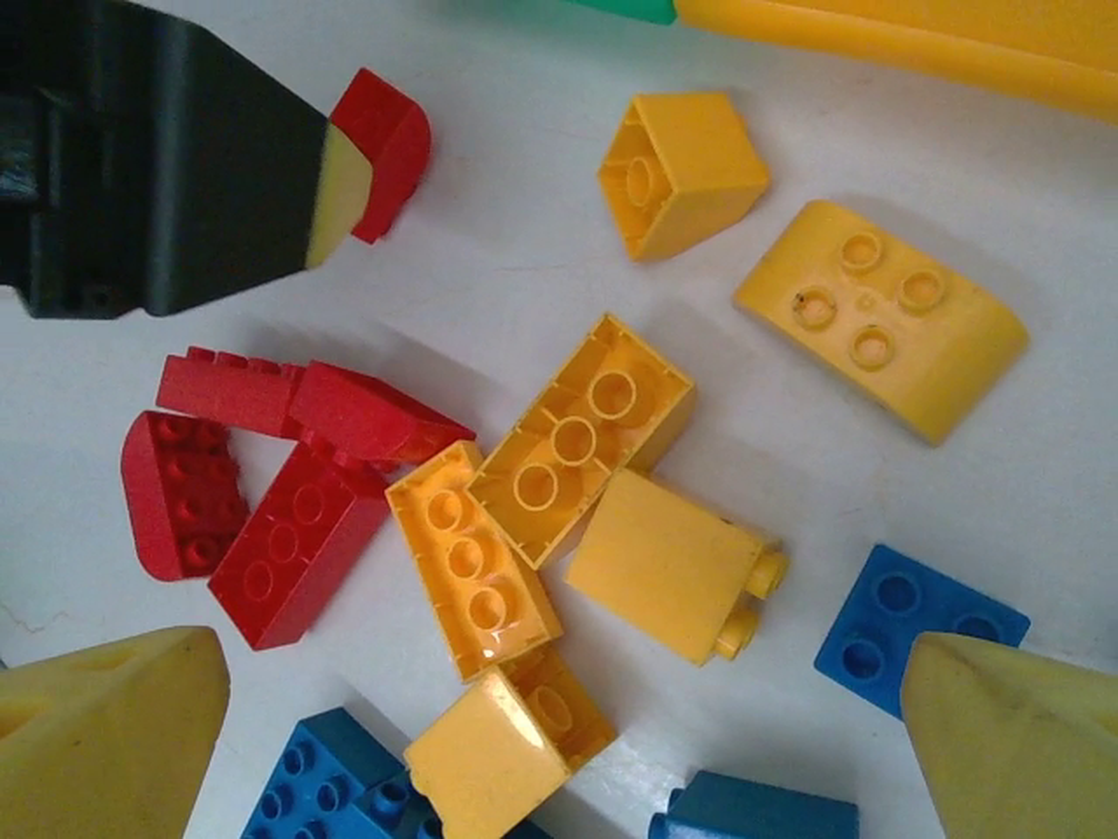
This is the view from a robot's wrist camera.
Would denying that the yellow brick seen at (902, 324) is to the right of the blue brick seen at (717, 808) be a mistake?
yes
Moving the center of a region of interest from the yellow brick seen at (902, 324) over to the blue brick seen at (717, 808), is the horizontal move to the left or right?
left
